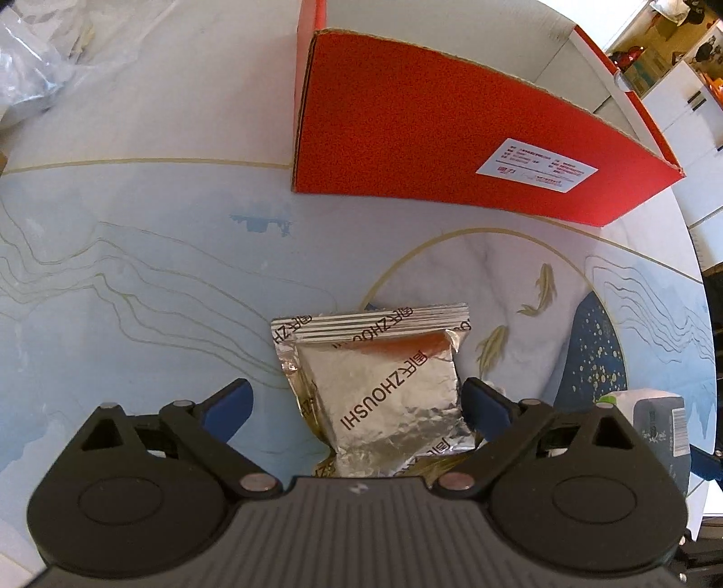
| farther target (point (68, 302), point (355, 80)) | point (68, 302) |
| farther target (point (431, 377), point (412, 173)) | point (412, 173) |
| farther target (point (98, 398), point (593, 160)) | point (593, 160) |
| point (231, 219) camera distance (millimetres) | 181 |
